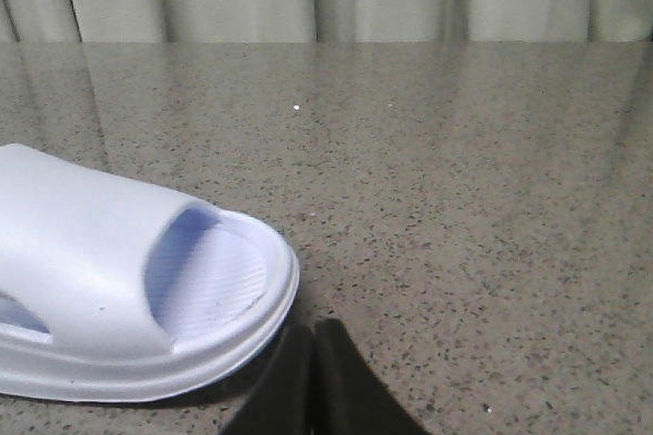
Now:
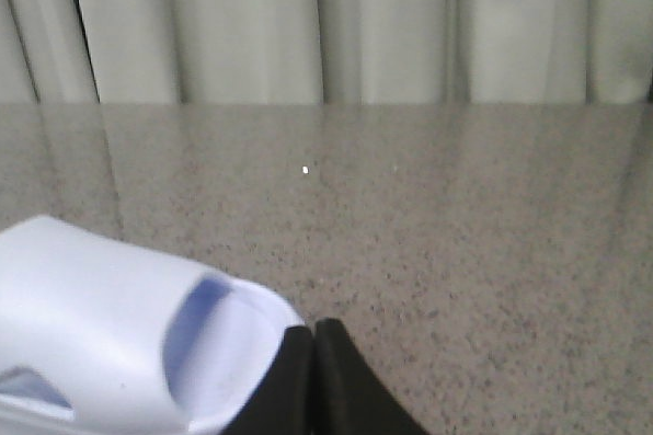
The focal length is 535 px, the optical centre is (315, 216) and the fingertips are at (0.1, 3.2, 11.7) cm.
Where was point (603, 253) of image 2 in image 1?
[602, 185]
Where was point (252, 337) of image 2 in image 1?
[241, 266]
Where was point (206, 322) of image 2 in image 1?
[192, 250]
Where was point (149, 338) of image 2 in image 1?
[130, 263]
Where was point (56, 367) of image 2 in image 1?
[31, 292]
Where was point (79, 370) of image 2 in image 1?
[55, 295]
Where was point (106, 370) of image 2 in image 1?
[85, 295]
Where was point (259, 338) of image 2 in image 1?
[248, 266]
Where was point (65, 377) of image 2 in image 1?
[41, 302]
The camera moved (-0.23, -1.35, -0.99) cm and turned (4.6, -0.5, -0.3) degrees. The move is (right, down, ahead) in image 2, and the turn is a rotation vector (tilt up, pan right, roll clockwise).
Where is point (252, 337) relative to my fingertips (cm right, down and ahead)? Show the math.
Match in image 1: (241, 266)
Lens distortion: small
Without the rotation = (241, 266) rotated by (-4.6, 0.5, 0.3) degrees = (245, 309)
Disparity in y = 309 - 337 = -28 px
Pixels from centre = 309 - 216 = 93 px
Depth = (focal length * move down - pixels from centre * move ahead) / disparity = (535 * (-1.35) - 93 * (-0.99)) / (-28) = (-722.25 - (-92.07)) / (-28) = -630.18 / (-28) = 22.5 cm
Right of the camera = (x - centre x) * depth / focal length = (252 - 315) * 22.5 / 535 = -2.6 cm
Down from the camera = (y - centre y) * depth / focal length = (337 - 216) * 22.5 / 535 = 5.1 cm
Offset = (right, down, depth) - fingertips = (-2.6, 5.1, 22.5) - (0.1, 3.2, 11.7) = (-2.7, 1.9, 10.8) cm
If I closed now, would that point be between the fingertips? no
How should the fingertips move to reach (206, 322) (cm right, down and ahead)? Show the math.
Match in image 1: (192, 250)
Lens distortion: small
Without the rotation = (192, 250) rotated by (-4.6, 0.5, 0.3) degrees = (196, 293)
Disparity in y = 293 - 322 = -29 px
Pixels from centre = 293 - 216 = 77 px
Depth = (focal length * move down - pixels from centre * move ahead) / disparity = (535 * (-1.35) - 77 * (-0.99)) / (-29) = (-722.25 - (-76.23)) / (-29) = -646.02 / (-29) = 22.3 cm
Right of the camera = (x - centre x) * depth / focal length = (206 - 315) * 22.3 / 535 = -4.5 cm
Down from the camera = (y - centre y) * depth / focal length = (322 - 216) * 22.3 / 535 = 4.4 cm
Offset = (right, down, depth) - fingertips = (-4.5, 4.4, 22.3) - (0.1, 3.2, 11.7) = (-4.6, 1.2, 10.6) cm
If I closed now, would that point be between the fingertips? no
